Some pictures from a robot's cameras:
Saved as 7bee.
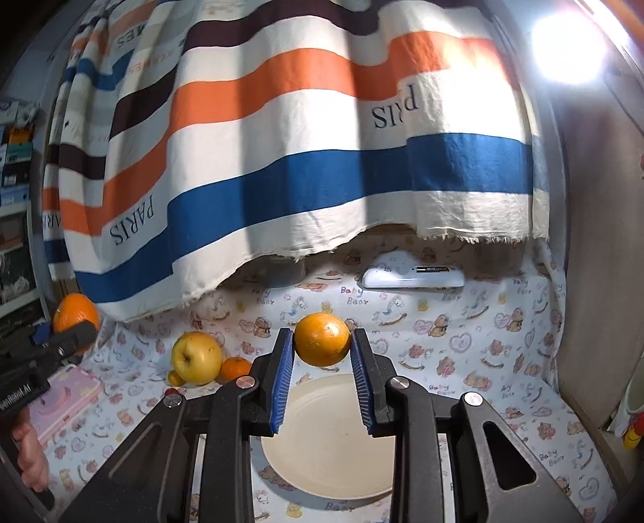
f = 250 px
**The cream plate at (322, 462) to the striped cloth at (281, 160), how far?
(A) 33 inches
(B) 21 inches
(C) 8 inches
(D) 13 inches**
D

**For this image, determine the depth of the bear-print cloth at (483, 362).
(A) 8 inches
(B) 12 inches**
B

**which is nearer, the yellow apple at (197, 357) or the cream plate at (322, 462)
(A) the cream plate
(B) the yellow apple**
A

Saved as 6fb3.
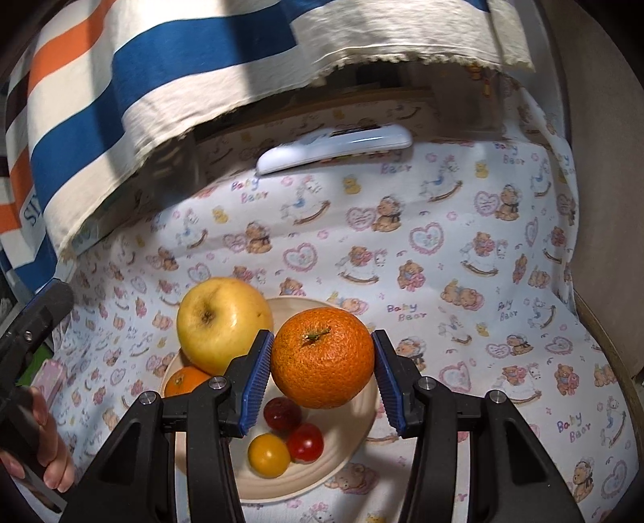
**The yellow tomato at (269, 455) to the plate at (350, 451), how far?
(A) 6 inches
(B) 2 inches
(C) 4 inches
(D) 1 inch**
B

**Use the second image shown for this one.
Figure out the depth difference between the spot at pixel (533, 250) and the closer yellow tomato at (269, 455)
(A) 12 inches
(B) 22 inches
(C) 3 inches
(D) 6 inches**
C

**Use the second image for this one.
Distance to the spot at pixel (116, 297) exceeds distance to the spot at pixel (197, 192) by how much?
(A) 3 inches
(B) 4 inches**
A

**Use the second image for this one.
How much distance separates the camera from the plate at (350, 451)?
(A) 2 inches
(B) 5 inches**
B

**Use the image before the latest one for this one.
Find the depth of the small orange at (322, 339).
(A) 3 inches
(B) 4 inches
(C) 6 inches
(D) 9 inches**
B

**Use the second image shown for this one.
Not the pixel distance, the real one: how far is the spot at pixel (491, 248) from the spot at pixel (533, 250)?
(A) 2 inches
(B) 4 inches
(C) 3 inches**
C

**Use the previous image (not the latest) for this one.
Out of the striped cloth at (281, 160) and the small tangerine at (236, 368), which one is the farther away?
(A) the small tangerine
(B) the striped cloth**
A

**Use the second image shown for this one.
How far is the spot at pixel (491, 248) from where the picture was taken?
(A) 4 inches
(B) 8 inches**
B

